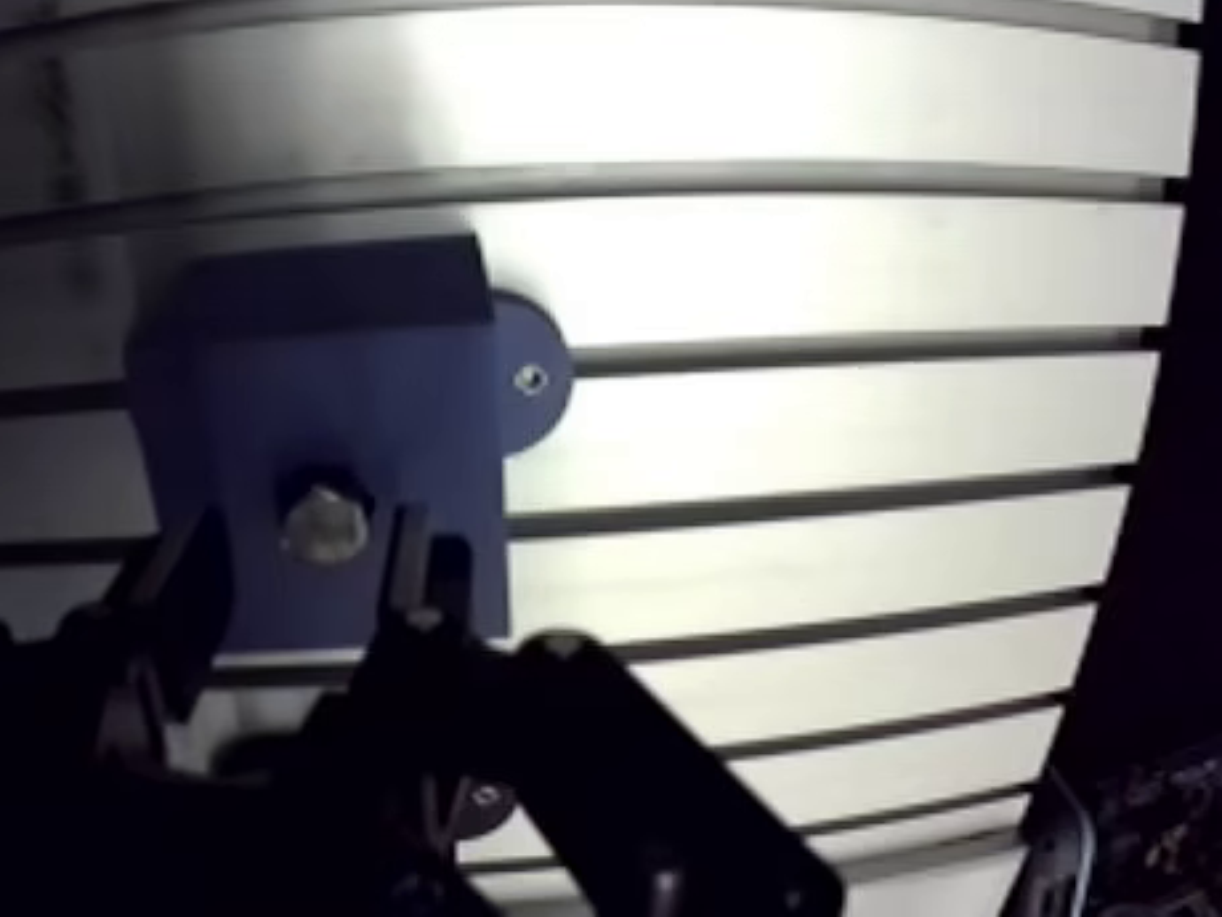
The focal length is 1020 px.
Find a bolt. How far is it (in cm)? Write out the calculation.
Position in the image: (325, 532)
Opposite edges: (282, 526), (367, 526)
Size in the image = 367 − 282 = 85 px
True size ≈ 1.7 cm
Depth = focal length × true size ÷ size in the image = 1020 × 1.7 ÷ 85 = 20.4 cm
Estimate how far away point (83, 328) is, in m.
0.260
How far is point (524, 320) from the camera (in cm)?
25.8
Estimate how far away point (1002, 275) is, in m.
0.268
